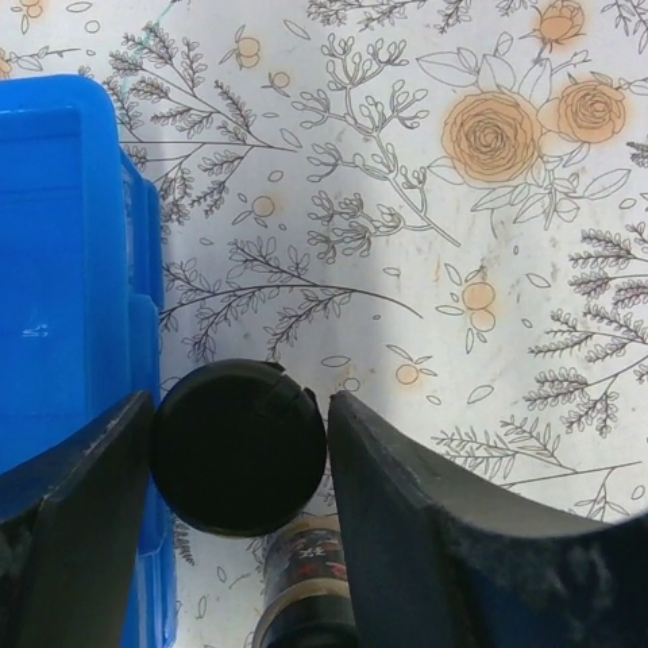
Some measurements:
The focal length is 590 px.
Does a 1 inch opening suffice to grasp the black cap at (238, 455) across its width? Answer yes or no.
No
